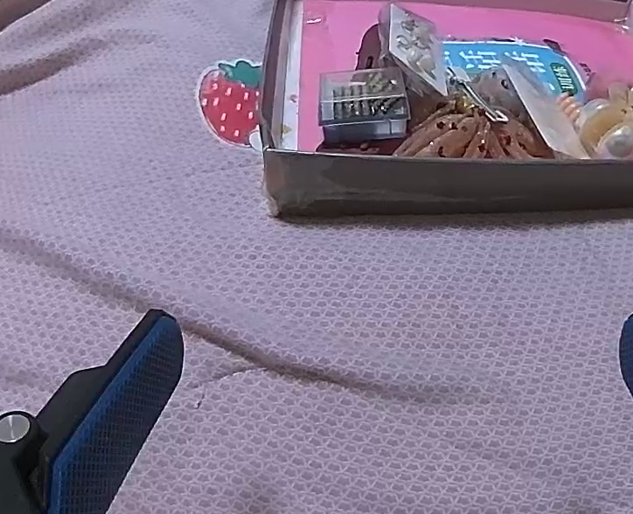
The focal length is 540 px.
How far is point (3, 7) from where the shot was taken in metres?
0.33

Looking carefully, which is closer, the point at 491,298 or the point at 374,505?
the point at 374,505

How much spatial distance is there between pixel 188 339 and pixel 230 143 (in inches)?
4.60

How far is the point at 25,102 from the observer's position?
0.974ft

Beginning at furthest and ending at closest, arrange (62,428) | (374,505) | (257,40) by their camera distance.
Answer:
(257,40) → (374,505) → (62,428)

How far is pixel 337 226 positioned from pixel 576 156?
127 mm

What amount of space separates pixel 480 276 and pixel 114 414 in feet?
0.57

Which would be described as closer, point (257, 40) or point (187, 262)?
point (187, 262)

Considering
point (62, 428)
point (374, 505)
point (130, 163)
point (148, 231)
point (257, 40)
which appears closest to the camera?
point (62, 428)

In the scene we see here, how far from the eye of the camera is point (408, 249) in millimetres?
235

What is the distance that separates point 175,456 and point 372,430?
0.07 m

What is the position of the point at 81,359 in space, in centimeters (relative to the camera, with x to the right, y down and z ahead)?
(-9.3, 4.3, 19.6)

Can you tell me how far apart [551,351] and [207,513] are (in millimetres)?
145

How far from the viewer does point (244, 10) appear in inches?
13.93

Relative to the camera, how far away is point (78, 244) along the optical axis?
22.7cm

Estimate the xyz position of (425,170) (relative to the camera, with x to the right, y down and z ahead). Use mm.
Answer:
(46, -37, 224)

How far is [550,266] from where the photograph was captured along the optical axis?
22.9cm

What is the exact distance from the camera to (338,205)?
0.24 m

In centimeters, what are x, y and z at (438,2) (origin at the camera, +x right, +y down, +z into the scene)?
(9.3, -19.9, 38.0)

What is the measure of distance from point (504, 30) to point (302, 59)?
160mm

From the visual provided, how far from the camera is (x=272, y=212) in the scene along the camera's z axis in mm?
248

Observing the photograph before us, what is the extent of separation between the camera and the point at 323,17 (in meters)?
0.36

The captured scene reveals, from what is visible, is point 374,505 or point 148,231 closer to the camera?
point 374,505
